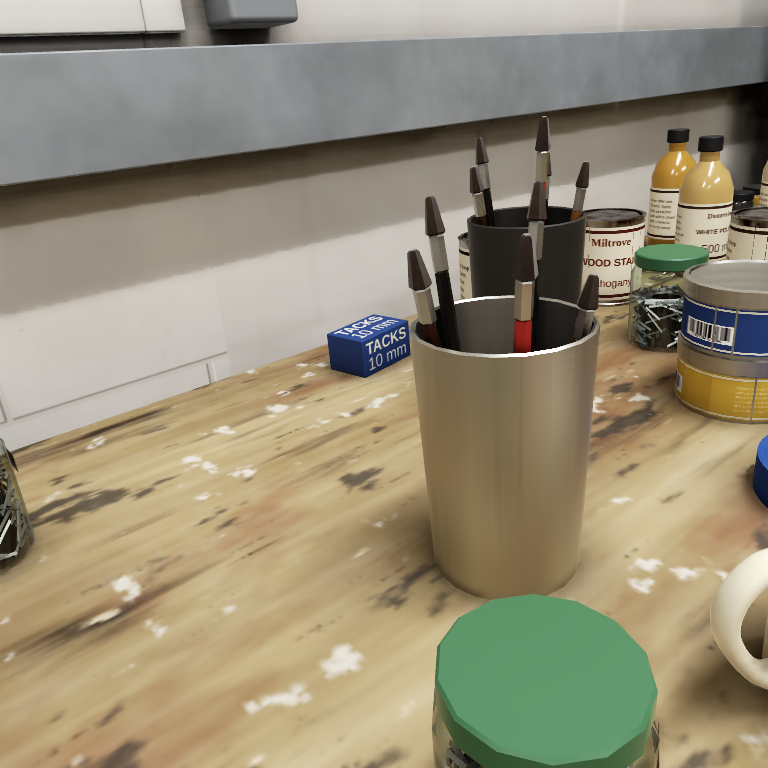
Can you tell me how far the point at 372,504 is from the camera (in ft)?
1.608

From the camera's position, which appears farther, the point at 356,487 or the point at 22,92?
the point at 22,92

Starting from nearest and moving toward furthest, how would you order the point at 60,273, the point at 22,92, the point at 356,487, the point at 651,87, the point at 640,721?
the point at 640,721 → the point at 356,487 → the point at 22,92 → the point at 60,273 → the point at 651,87

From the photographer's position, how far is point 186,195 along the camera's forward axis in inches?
29.60

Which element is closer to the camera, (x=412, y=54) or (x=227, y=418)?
(x=227, y=418)

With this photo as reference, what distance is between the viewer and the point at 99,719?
1.102 ft

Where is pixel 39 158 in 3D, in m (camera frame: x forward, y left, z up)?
(0.590, 0.294, 0.193)

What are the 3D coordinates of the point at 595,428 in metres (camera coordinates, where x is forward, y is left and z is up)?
(0.568, -0.174, -0.037)

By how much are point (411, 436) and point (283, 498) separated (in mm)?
128

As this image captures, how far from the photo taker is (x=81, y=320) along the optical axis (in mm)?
715

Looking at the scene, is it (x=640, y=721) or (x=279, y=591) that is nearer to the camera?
(x=640, y=721)

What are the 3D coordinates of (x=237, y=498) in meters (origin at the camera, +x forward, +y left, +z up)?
(0.512, 0.109, -0.085)

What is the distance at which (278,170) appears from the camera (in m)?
0.815

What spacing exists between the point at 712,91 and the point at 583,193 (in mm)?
1048

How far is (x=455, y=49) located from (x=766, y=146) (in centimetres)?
109.8

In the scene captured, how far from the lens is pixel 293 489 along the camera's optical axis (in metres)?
0.517

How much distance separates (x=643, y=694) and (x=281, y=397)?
1.665ft

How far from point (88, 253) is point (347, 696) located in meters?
0.543

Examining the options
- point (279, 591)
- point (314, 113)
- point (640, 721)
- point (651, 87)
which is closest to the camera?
point (640, 721)

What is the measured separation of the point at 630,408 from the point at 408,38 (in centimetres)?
57.5

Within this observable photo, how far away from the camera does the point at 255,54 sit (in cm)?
68.8

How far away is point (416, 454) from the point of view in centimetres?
55.1

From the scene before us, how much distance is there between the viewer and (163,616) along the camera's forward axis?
400mm
